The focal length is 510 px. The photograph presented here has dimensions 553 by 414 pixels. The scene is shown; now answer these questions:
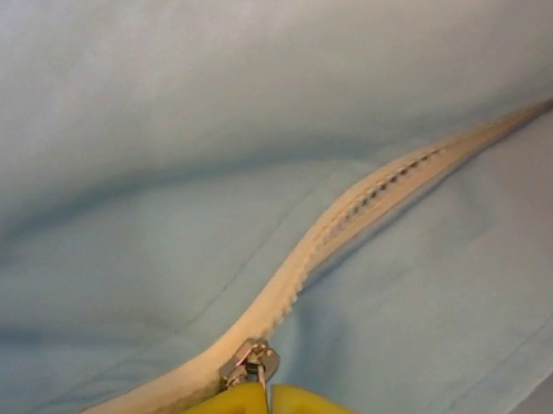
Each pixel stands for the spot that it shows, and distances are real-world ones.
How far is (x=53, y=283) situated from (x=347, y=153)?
0.085 m

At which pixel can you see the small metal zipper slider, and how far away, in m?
[248, 364], 0.109 m

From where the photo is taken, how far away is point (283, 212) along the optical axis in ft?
0.447

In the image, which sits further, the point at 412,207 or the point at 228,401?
the point at 412,207

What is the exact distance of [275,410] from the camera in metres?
0.078

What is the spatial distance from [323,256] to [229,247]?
2.6 cm

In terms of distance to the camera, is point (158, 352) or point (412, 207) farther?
point (412, 207)

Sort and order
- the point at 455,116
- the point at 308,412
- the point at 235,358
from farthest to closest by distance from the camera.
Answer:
the point at 455,116, the point at 235,358, the point at 308,412

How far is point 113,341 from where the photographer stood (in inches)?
4.53

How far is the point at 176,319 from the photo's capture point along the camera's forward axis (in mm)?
119

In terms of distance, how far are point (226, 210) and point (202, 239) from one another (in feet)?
0.035

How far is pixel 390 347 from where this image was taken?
137 millimetres

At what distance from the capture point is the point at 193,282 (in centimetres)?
12.3

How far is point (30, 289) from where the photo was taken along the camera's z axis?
0.113 meters

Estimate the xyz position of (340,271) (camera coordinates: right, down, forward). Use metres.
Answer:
(0.018, 0.019, 0.144)

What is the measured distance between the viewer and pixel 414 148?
15.5 centimetres

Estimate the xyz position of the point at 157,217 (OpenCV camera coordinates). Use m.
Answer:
(-0.030, 0.003, 0.127)
